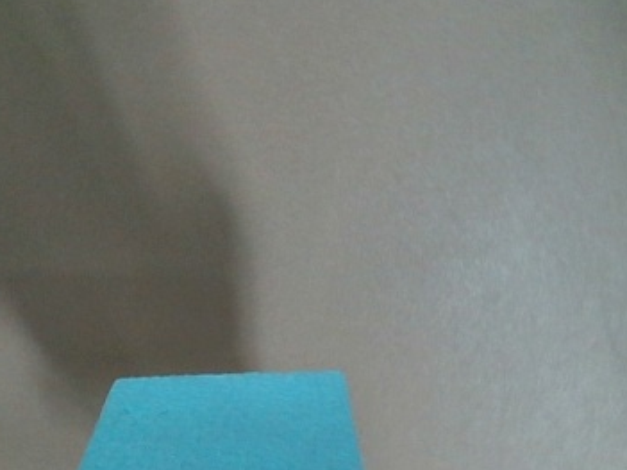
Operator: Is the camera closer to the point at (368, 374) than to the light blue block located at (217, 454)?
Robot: no
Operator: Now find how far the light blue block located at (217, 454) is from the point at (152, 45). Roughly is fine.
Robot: roughly 141 mm
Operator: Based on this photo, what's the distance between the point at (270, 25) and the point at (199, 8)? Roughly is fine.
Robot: roughly 23 mm
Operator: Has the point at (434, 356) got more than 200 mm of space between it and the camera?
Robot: yes
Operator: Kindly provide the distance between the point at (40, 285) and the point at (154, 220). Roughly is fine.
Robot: roughly 48 mm
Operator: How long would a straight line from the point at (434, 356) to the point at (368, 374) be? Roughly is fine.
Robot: roughly 24 mm
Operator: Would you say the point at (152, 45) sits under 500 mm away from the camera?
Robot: yes
